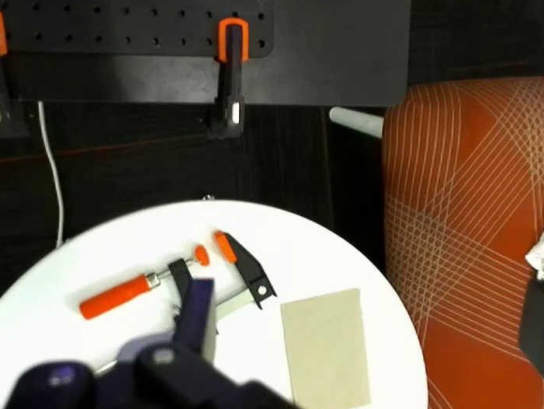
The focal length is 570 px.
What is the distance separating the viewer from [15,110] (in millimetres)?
567

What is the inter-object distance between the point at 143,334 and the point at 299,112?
2.984ft

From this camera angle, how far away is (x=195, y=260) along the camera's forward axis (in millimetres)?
644

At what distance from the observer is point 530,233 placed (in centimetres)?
114.7

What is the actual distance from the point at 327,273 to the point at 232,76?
0.272m

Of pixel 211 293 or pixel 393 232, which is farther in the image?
pixel 393 232

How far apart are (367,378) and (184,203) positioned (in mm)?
351

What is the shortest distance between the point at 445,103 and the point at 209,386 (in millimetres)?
1076

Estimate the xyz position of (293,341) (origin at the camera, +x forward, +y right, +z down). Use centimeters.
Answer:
(71.8, 2.7, 17.5)

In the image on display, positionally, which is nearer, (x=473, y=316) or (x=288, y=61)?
(x=288, y=61)

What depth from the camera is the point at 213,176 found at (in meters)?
1.402

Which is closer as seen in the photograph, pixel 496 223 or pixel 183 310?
pixel 183 310

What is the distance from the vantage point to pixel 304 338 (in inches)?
28.40

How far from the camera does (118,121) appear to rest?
131.7 centimetres

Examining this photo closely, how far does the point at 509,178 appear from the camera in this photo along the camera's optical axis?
3.669ft

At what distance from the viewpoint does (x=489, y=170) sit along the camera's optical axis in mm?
1108

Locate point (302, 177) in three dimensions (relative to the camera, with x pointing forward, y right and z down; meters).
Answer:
(1.470, 0.077, -0.068)

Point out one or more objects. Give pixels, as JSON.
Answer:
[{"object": "table", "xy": [14, 360]}]
